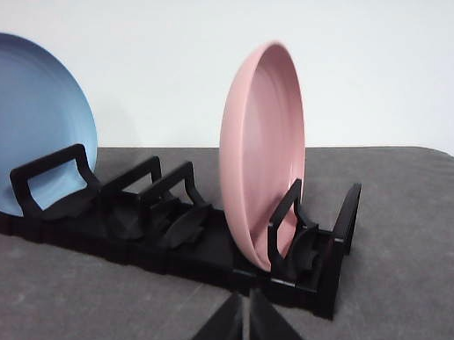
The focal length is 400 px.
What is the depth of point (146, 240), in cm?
38.4
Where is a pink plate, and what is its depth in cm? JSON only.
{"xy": [263, 136], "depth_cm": 39.1}
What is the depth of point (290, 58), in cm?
35.4
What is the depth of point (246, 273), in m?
0.349
